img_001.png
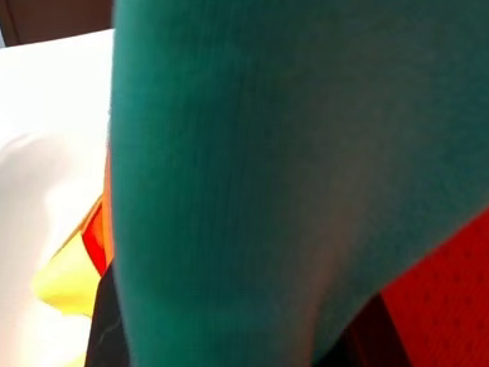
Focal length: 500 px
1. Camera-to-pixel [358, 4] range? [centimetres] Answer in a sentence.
It's roughly 5 centimetres from the lens.
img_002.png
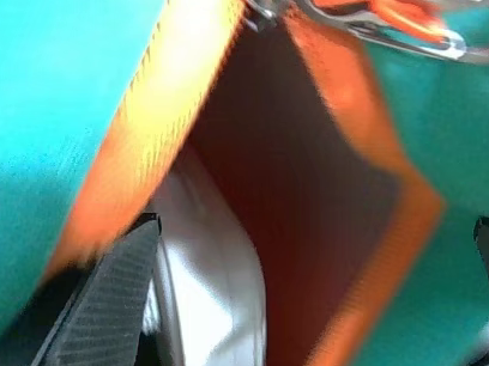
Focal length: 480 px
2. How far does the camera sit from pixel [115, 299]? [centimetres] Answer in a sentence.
It's roughly 8 centimetres from the lens.
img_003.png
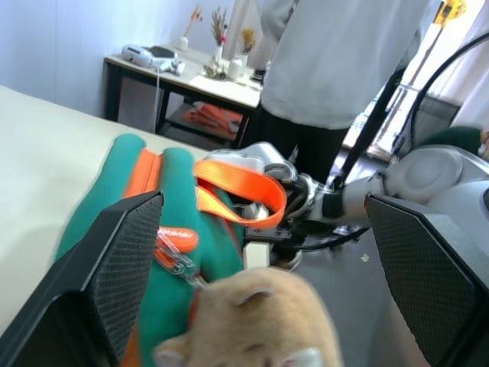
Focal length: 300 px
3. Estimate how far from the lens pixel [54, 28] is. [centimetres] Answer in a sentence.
I'd say 83 centimetres.
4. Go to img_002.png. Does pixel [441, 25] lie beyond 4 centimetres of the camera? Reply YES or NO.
YES
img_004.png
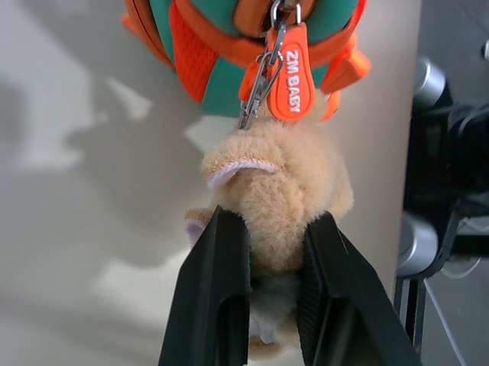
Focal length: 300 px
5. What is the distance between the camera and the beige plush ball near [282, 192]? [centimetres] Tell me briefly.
Maybe 7 centimetres.
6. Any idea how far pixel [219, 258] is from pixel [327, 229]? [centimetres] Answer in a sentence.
I get 3 centimetres.
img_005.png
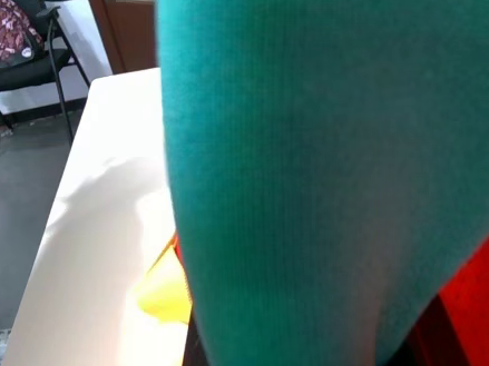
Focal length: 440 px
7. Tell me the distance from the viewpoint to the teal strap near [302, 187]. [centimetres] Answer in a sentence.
The teal strap near [302, 187] sits about 5 centimetres away.
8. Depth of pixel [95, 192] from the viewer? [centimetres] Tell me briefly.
About 48 centimetres from the camera.
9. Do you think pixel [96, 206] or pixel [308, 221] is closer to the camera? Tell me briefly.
pixel [308, 221]
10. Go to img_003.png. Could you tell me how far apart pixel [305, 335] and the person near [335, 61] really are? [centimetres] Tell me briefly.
approx 94 centimetres
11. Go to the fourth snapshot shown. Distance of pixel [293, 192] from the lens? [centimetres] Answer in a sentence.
It's roughly 7 centimetres from the lens.
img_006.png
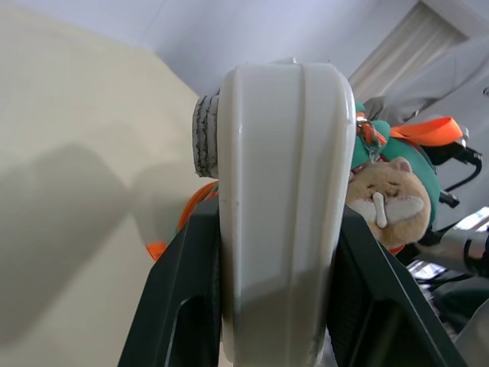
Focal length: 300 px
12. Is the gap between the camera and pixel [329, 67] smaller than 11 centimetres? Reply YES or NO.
YES
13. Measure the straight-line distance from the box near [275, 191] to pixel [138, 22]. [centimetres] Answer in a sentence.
I'd say 65 centimetres.
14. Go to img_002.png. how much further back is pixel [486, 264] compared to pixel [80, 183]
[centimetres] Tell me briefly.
2 centimetres, approximately.
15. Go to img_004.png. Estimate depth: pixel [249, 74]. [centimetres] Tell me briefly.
Close to 9 centimetres.
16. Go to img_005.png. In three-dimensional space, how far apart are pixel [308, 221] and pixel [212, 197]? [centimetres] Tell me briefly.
Just about 1 centimetre.
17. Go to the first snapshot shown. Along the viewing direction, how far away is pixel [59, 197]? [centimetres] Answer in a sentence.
It's roughly 41 centimetres from the lens.
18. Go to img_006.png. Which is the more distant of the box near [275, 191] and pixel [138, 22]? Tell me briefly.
Pixel [138, 22], by depth.
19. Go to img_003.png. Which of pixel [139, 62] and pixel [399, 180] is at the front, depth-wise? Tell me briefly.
pixel [399, 180]
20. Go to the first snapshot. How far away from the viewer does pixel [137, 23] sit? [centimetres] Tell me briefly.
Close to 5 centimetres.
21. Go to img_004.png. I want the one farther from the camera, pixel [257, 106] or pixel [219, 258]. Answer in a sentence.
Pixel [257, 106] is farther.
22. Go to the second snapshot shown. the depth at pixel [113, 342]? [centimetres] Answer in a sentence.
I'd say 8 centimetres.
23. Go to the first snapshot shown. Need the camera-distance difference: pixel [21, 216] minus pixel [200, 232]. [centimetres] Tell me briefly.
34 centimetres.
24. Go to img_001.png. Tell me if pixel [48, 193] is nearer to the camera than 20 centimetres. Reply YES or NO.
NO
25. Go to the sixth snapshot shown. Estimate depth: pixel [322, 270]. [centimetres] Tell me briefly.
Looks like 7 centimetres.
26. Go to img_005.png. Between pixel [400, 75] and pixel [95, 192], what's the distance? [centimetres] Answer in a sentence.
They're about 46 centimetres apart.
